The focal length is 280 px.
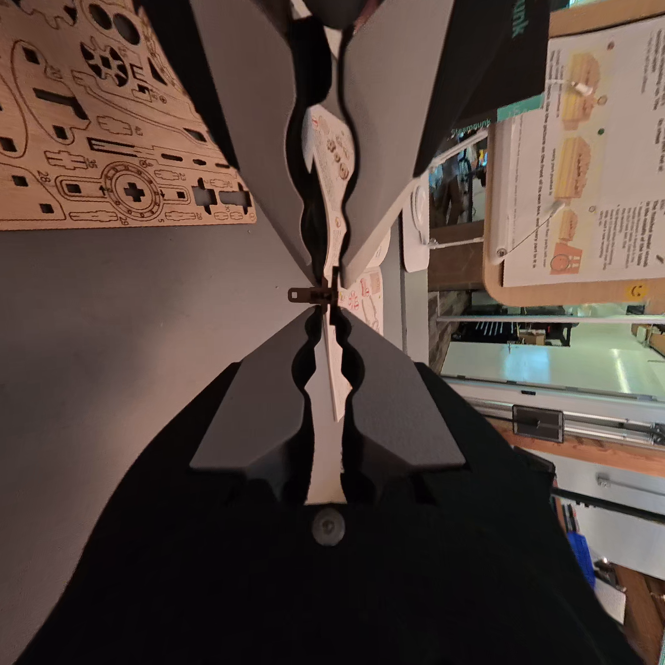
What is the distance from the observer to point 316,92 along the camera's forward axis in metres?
0.098

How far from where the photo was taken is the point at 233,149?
9.4 centimetres

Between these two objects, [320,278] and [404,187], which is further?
[320,278]

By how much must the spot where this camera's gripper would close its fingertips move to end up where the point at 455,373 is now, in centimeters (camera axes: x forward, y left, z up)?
(406.5, -186.9, -63.9)

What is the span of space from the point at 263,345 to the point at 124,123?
0.402 feet

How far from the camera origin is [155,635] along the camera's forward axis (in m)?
0.039

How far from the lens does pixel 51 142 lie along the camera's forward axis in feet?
0.349

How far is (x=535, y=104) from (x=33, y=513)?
47.3cm

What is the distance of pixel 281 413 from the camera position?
0.252ft

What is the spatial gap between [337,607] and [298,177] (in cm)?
11.5

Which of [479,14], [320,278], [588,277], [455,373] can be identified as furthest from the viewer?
[455,373]

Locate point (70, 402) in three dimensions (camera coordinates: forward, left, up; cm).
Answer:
(11.6, 10.9, -2.9)

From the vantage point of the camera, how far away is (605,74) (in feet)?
1.058

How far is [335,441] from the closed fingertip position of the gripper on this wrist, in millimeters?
197

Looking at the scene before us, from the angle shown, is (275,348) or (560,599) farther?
(275,348)

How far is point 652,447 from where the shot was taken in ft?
7.148

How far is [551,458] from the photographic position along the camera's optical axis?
161.59 inches

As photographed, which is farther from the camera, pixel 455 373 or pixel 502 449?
pixel 455 373

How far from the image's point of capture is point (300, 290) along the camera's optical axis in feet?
0.455

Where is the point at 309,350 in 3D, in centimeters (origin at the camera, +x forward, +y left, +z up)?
(10.3, 0.9, -0.7)

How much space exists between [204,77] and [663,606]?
791.1cm

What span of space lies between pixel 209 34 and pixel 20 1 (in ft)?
0.293

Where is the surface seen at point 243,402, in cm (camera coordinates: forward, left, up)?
(8.0, 2.6, -2.0)

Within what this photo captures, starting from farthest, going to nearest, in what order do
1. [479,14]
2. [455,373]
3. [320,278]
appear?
[455,373] > [320,278] > [479,14]

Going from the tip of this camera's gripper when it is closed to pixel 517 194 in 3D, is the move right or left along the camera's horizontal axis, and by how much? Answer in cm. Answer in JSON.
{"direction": "right", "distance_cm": 24.2}

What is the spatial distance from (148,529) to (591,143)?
525 mm

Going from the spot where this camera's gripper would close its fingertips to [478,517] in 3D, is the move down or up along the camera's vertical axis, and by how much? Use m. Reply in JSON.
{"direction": "down", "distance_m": 0.050}
